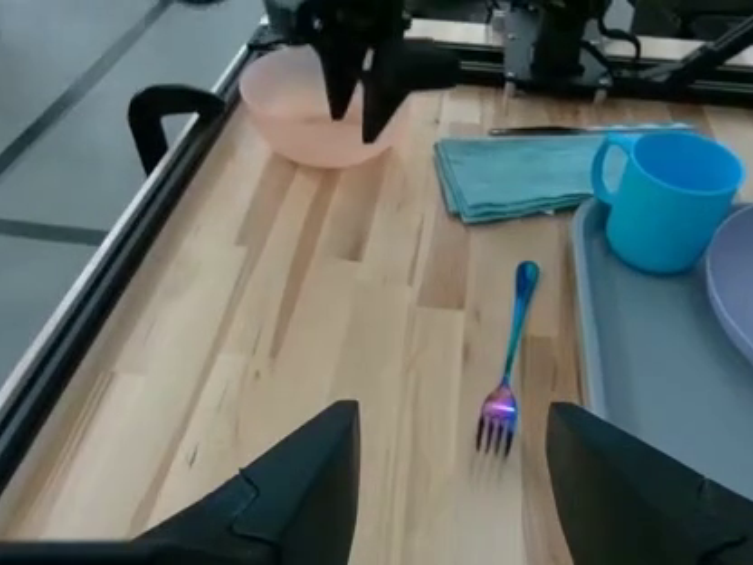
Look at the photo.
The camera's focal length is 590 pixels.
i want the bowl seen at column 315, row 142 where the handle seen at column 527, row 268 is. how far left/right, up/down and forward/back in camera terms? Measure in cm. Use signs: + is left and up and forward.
[-19.2, -13.2, -7.4]
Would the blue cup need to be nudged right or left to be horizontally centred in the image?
left
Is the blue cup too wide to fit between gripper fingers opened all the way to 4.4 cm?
Yep.
